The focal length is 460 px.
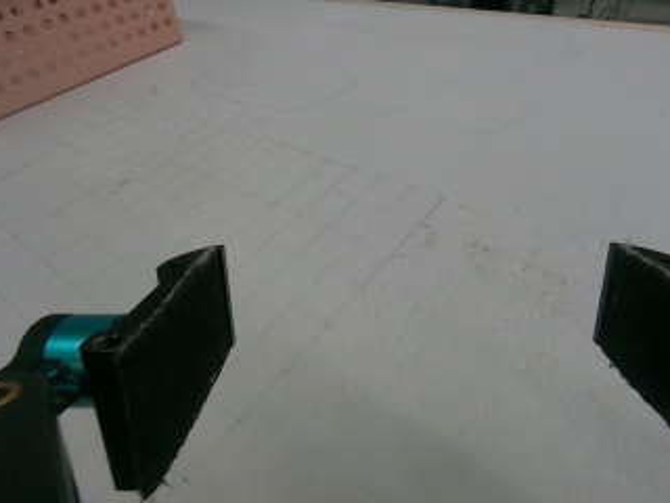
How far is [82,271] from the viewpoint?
23.5 cm

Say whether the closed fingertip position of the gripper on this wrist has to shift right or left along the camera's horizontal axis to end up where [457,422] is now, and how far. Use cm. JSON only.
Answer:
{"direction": "right", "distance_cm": 2.3}

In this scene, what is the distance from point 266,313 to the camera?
19.2 centimetres

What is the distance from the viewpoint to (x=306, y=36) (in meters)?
0.445

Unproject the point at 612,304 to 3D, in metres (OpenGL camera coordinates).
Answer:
(0.058, -0.011, -0.091)

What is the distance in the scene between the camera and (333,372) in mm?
166

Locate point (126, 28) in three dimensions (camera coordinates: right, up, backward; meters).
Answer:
(-0.198, 0.213, -0.446)

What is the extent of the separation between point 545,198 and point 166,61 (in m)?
0.394

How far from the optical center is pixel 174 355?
0.256 ft

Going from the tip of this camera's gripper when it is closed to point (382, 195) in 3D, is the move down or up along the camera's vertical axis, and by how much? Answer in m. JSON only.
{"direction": "up", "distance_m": 0.038}

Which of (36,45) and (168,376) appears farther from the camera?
(36,45)

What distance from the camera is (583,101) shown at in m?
0.275

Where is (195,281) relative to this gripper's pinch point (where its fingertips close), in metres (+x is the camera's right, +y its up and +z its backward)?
(-0.043, 0.003, 0.024)

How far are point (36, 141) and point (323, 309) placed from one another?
12.00 inches

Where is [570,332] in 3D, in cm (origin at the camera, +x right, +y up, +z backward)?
(8.6, -3.0, -16.0)

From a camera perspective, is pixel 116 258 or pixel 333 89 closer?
pixel 116 258

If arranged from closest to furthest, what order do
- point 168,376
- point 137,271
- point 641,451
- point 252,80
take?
point 168,376 → point 641,451 → point 137,271 → point 252,80

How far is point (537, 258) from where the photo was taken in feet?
0.617

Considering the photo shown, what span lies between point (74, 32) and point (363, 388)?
16.86 inches

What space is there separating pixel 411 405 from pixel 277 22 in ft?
1.527

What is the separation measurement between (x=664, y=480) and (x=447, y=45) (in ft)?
1.137

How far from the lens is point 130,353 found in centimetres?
6.6

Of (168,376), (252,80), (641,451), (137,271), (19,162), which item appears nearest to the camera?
(168,376)

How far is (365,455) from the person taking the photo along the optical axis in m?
0.142

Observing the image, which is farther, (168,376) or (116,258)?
(116,258)

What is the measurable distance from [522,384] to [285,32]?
0.431 m

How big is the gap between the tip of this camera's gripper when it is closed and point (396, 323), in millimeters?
68
